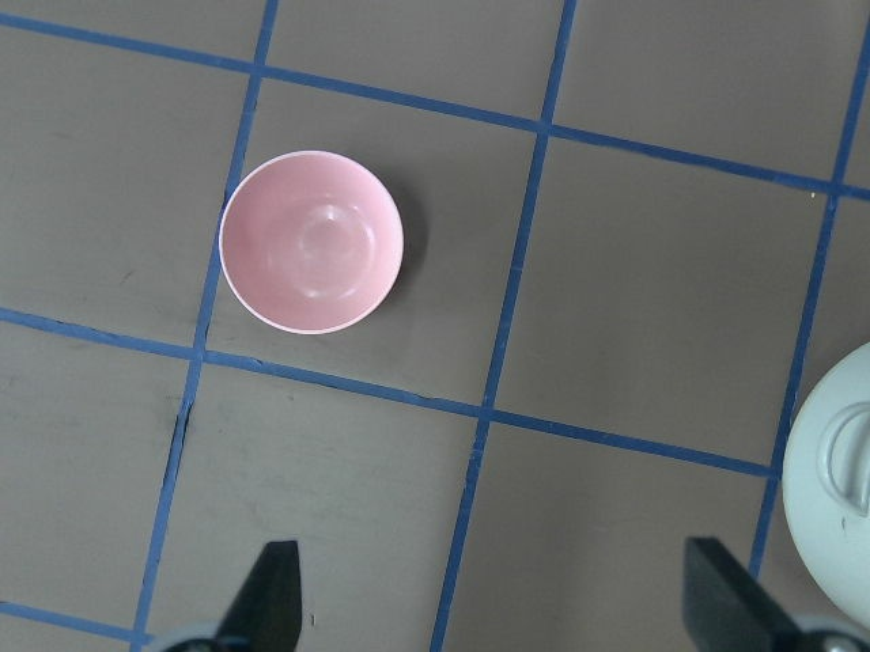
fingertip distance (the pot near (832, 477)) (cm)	43.6
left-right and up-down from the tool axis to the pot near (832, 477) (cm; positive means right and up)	(29.0, -9.1)
